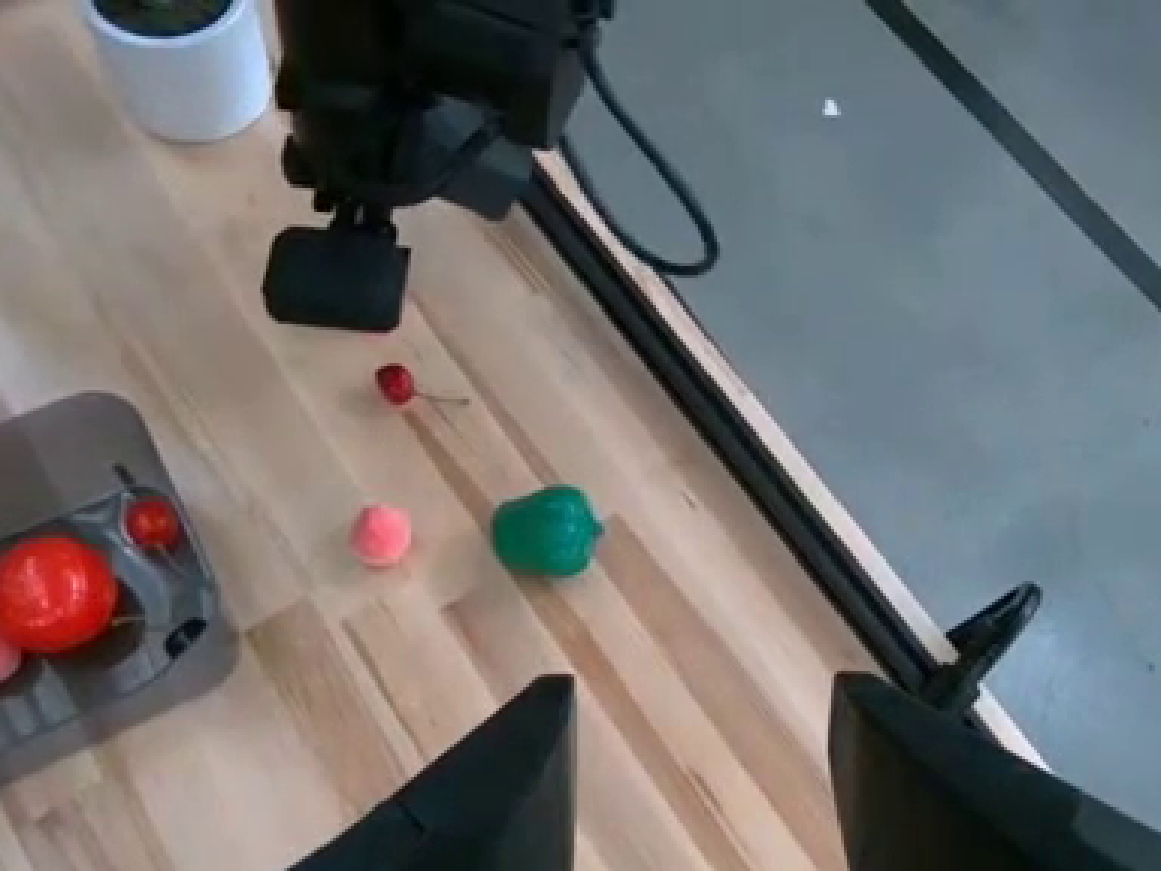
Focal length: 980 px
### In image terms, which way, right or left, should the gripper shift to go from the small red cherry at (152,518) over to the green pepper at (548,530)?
right

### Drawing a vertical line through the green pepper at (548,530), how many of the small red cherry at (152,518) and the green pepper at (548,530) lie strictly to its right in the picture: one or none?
none

